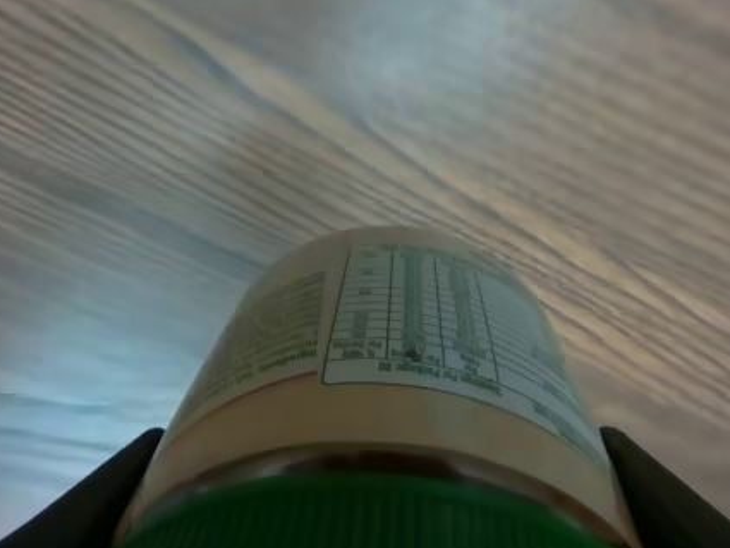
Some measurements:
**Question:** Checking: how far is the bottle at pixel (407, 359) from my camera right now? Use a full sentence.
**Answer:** Along the camera's viewing axis, the bottle at pixel (407, 359) is 7.2 cm out.

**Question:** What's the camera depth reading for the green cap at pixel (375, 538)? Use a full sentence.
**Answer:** The estimated depth of the green cap at pixel (375, 538) from the camera is 5.4 cm.

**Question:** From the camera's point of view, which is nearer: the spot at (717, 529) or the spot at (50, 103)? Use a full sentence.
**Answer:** Of the spot at (717, 529) and the spot at (50, 103), nearest the camera position is the spot at (717, 529).

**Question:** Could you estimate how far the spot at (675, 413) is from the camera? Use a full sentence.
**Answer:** In camera coordinates, the spot at (675, 413) has a depth of 28.9 cm.

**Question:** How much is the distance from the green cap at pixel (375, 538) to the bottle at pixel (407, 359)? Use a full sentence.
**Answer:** The green cap at pixel (375, 538) and the bottle at pixel (407, 359) sit about 2.4 cm from each other.

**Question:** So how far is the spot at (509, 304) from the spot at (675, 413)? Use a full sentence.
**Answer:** The Euclidean distance from the spot at (509, 304) to the spot at (675, 413) measures 25.1 cm.

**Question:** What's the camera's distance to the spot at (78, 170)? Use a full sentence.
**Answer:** In camera coordinates, the spot at (78, 170) has a depth of 21.7 cm.

